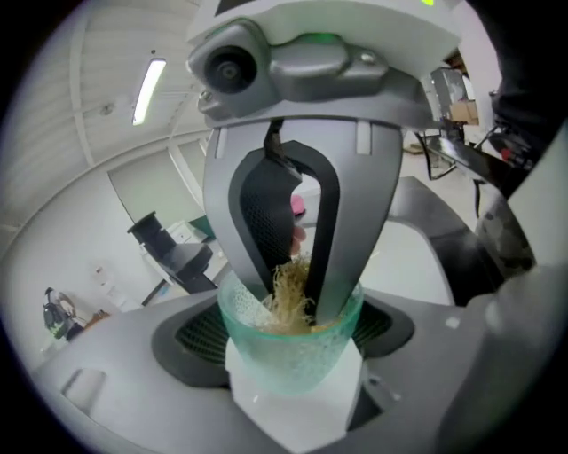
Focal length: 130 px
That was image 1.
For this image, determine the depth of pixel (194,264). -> approx. 9.9 cm
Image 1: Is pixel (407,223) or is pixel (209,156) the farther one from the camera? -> pixel (407,223)
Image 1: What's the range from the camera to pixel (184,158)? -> approx. 279.6 cm
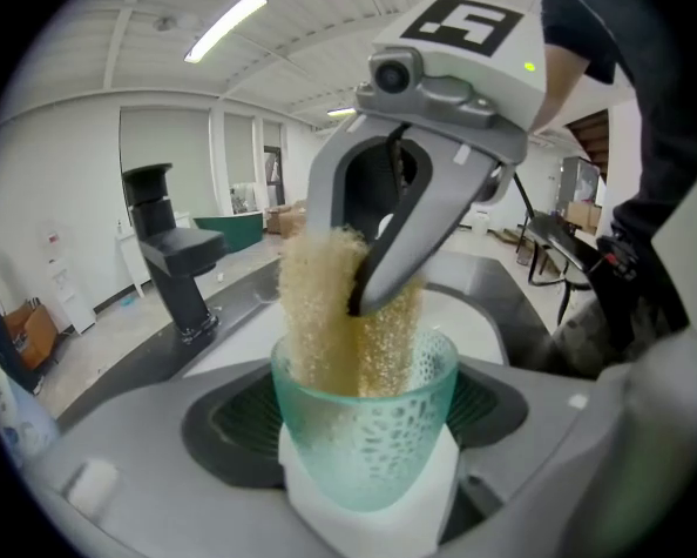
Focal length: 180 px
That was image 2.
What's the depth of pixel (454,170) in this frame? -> approx. 8.4 cm
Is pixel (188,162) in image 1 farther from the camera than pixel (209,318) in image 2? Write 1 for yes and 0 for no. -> 1
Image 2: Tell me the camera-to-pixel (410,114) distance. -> approx. 8.8 cm
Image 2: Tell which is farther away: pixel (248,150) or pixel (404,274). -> pixel (248,150)
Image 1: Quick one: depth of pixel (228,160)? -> approx. 7.9 cm
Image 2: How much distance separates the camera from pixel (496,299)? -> approx. 21.6 cm
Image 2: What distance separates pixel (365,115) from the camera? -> approx. 9.8 cm
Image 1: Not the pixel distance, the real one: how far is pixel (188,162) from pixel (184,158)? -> approx. 17.1 cm
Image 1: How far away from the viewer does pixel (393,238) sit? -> approx. 17.3 cm
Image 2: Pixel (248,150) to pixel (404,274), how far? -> approx. 443.4 cm
